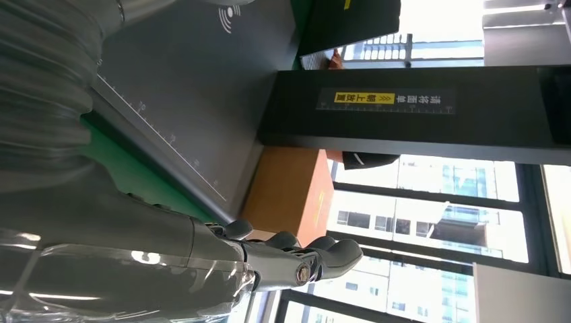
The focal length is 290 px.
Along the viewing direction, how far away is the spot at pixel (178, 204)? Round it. ~0.36 m
